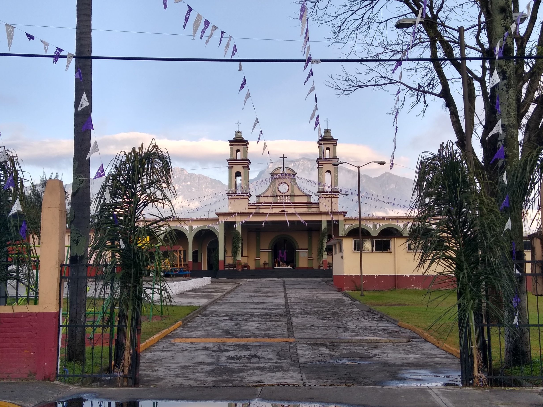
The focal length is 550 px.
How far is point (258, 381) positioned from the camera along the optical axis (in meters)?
8.40

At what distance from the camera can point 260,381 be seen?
8.38 meters

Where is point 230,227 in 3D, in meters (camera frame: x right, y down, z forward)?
(-3.96, 2.36, 53.59)

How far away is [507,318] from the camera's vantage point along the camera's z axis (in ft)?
26.0

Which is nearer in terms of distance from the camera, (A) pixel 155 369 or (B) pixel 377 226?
(A) pixel 155 369

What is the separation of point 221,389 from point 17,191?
4.37m

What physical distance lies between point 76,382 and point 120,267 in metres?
1.84

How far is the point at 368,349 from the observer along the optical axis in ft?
38.5

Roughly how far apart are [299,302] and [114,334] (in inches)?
543

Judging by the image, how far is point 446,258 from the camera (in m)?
8.11

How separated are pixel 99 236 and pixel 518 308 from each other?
6.29 m

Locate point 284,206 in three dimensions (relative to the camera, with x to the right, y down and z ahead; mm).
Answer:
(1222, 253, 51905)

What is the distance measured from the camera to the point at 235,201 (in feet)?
168

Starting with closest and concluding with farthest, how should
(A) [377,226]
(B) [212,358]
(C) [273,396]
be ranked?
(C) [273,396], (B) [212,358], (A) [377,226]

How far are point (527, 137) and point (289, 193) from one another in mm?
43743

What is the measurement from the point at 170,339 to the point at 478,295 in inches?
309

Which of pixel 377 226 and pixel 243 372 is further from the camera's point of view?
pixel 377 226

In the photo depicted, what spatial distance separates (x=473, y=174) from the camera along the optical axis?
823cm

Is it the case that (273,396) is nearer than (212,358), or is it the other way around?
(273,396)

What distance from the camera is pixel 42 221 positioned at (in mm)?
7958

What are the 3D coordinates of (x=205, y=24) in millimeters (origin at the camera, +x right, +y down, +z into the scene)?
(-1127, -3061, 9412)

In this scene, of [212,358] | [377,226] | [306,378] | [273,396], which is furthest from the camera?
[377,226]

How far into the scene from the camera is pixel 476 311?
798 centimetres
